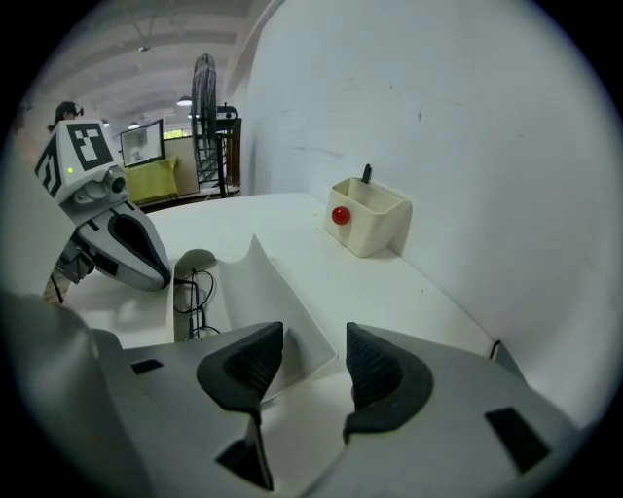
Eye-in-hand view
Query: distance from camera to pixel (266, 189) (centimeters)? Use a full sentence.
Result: The camera sees pixel (266, 189) at a depth of 86 centimetres.
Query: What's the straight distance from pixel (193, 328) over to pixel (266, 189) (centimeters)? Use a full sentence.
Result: The distance separating pixel (193, 328) and pixel (266, 189) is roughly 89 centimetres.
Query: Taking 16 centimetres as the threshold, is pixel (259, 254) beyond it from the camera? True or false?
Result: true
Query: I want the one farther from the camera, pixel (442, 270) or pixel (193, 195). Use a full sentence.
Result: Comparing how far pixel (442, 270) and pixel (193, 195) are from the camera, the farther is pixel (193, 195).
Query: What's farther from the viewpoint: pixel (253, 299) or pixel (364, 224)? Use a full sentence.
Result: Measured from the camera, the farther of pixel (253, 299) and pixel (364, 224) is pixel (364, 224).
